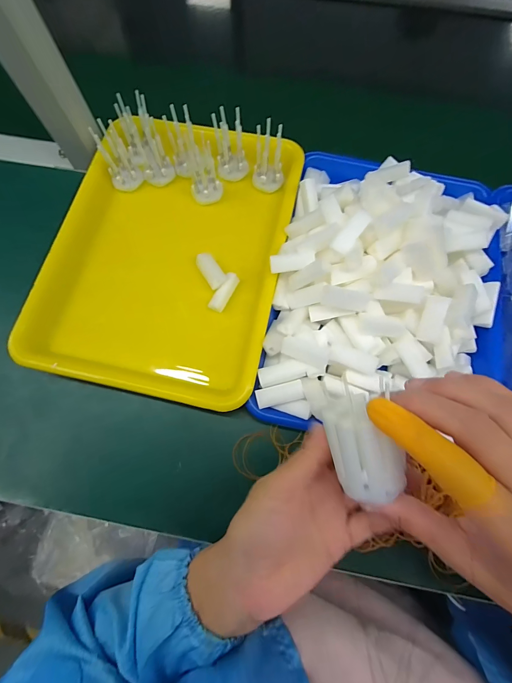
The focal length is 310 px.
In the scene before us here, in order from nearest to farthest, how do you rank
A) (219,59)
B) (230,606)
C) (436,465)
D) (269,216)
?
(436,465) < (230,606) < (269,216) < (219,59)

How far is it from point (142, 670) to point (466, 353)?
0.382m

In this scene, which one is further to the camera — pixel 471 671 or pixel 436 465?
pixel 471 671

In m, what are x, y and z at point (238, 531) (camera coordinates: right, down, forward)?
(-0.011, 0.120, 0.203)

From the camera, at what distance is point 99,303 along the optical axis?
35.4 cm

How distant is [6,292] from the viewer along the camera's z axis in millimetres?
449

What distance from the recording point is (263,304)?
0.330 m

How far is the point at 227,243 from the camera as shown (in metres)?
0.380

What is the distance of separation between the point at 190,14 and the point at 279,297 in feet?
3.693

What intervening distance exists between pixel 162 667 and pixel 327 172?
0.498 meters

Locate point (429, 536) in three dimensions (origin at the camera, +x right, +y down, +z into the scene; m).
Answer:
(0.098, 0.109, 0.179)

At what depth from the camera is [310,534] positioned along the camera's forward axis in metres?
0.213

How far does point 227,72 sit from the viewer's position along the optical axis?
106.7 centimetres

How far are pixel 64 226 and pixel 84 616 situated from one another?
0.375 metres

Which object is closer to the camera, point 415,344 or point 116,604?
point 116,604

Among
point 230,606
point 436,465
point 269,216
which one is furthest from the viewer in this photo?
point 269,216

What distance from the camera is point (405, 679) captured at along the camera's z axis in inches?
8.05

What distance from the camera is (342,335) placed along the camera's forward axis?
1.080ft

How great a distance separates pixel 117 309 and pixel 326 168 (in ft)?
1.011

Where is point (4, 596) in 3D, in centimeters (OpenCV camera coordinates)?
(-63.9, 64.7, 81.8)

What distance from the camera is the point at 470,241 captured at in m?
0.341

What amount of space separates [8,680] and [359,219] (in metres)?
0.462

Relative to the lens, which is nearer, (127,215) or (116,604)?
(116,604)
